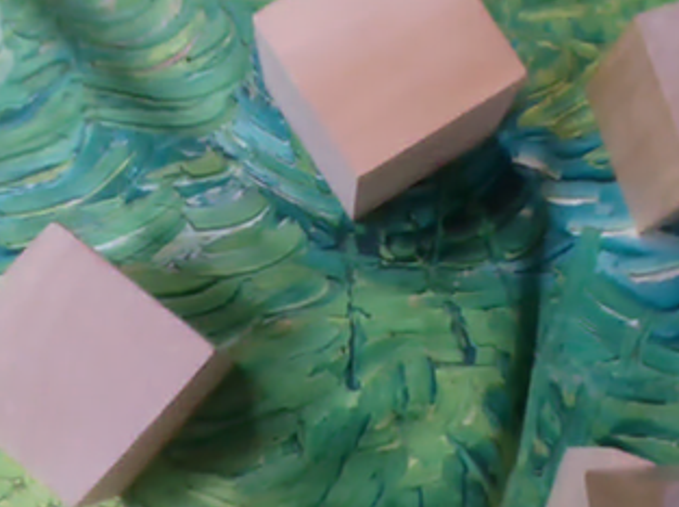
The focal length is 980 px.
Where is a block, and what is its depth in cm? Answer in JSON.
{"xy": [72, 369], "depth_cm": 26.9}
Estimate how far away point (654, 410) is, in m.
0.33
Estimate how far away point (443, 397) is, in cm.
32.5
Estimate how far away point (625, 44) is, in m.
0.30
